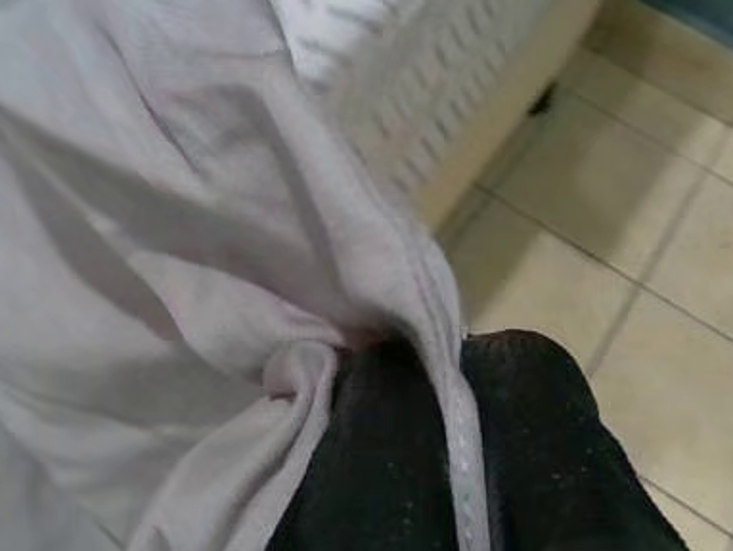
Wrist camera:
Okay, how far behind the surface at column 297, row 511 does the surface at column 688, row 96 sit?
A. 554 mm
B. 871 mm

B

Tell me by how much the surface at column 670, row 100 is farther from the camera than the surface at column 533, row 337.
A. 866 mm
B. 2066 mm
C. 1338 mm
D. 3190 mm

A

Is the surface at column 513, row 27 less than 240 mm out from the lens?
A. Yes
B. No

B

